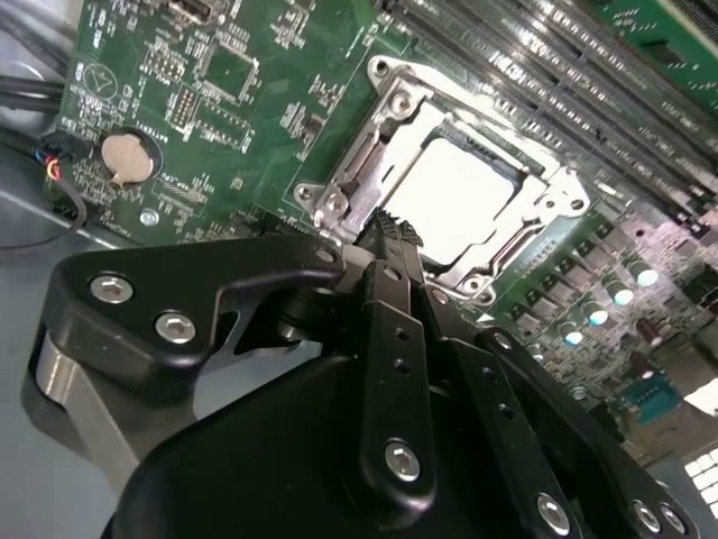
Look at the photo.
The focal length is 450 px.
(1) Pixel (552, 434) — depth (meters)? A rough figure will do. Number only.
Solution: 0.10
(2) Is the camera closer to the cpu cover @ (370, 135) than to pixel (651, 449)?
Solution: Yes.
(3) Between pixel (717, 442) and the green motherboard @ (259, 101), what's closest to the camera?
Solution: green motherboard @ (259, 101)
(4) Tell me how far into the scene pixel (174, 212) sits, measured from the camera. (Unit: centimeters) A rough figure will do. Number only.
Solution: 19
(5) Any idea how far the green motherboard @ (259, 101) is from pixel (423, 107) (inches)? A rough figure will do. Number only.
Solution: 2
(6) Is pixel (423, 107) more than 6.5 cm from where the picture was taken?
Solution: Yes.
